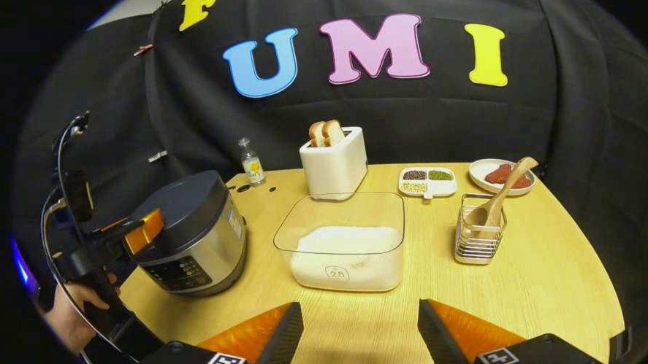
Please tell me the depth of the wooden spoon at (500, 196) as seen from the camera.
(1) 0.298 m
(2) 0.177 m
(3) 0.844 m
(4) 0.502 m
1
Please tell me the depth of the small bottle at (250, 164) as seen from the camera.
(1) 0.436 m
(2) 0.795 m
2
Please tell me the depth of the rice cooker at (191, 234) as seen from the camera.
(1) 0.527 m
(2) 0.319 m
2
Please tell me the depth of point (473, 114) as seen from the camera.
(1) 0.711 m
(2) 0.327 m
1
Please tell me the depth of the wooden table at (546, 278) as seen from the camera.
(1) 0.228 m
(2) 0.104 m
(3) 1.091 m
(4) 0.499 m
1
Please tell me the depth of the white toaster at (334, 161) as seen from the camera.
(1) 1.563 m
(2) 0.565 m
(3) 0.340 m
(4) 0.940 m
2
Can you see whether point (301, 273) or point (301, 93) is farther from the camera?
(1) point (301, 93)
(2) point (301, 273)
1
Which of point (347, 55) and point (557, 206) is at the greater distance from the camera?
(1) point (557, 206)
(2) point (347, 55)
2
